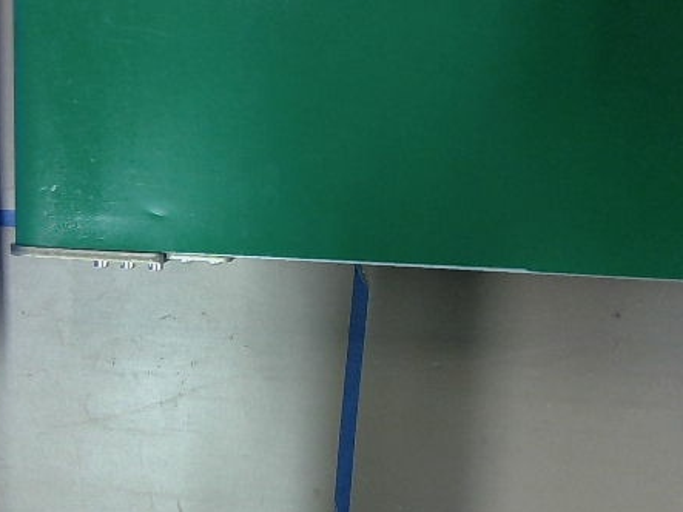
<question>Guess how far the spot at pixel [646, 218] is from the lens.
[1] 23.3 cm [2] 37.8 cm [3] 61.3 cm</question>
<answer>2</answer>
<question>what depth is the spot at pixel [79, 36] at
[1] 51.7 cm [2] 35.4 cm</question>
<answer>2</answer>
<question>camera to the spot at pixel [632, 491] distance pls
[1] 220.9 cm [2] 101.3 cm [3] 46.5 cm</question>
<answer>3</answer>
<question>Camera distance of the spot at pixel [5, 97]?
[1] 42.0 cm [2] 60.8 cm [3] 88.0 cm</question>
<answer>1</answer>
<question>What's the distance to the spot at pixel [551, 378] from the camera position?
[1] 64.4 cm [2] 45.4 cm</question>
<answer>2</answer>
